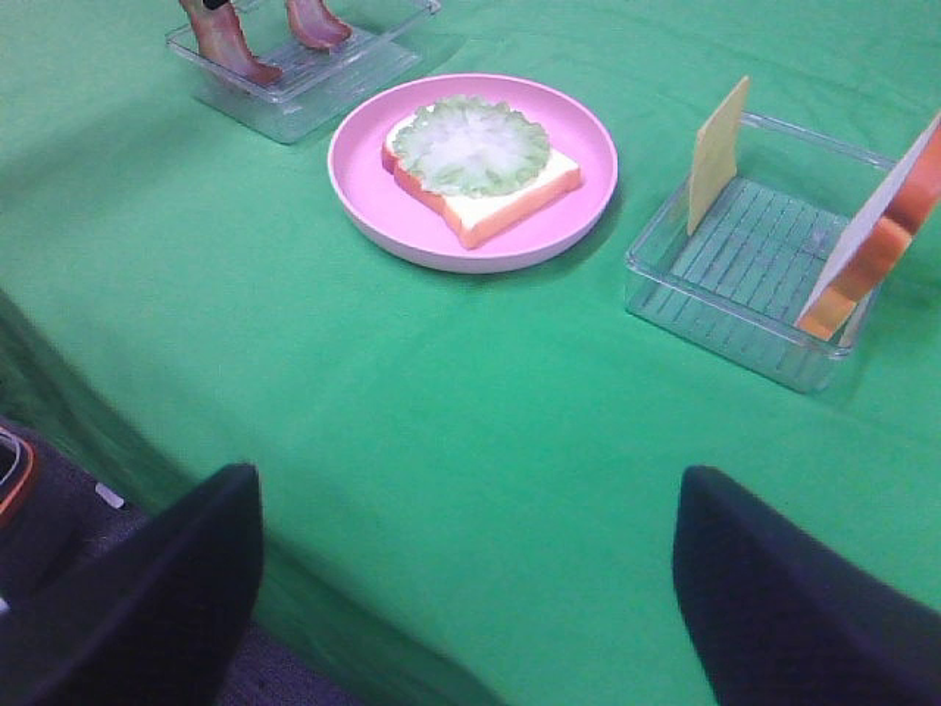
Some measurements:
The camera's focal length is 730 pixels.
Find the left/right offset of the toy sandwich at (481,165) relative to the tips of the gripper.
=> 1.6 centimeters to the right
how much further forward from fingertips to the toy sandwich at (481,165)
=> 41.9 centimeters
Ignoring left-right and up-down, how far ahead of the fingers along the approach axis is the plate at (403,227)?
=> 39.4 centimeters
